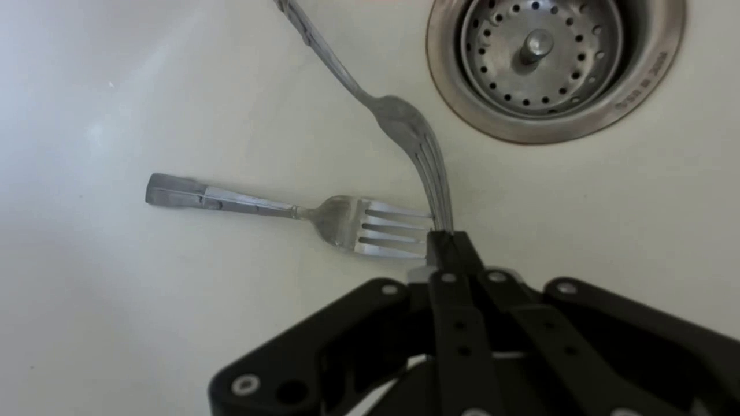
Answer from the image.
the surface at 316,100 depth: 23.5 centimeters
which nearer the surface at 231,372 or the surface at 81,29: the surface at 231,372
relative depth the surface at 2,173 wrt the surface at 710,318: 8.2 centimeters
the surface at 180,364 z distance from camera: 24.2 centimeters
